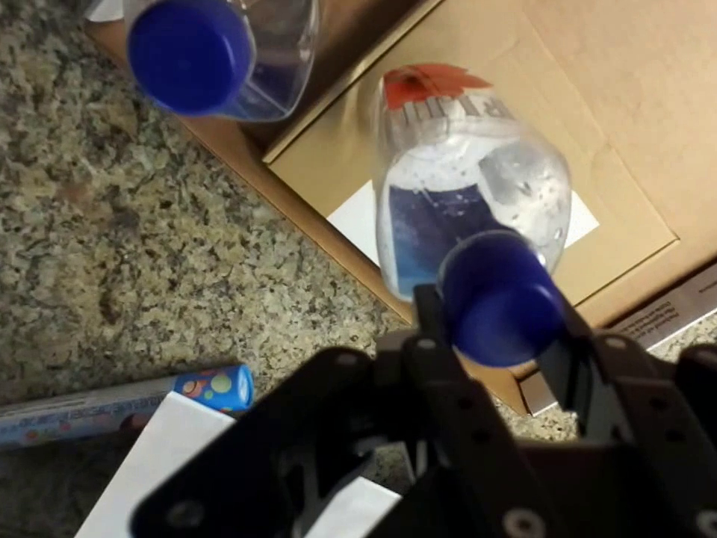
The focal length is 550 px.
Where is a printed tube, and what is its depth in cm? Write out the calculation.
Position in the image: (107, 407)
Edges: (104, 389), (111, 432)
Size in pixels = √((111 - 104)² + (432 - 389)²) = 44 px
Physical size ≈ 3.4 cm
Depth = focal length · physical size / size in pixels = 550 · 3.4 / 44 = 42.5 cm
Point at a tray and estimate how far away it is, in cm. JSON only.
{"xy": [688, 134], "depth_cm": 35.5}
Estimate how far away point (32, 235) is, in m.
0.371
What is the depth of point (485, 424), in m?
0.092
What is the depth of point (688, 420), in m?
0.093
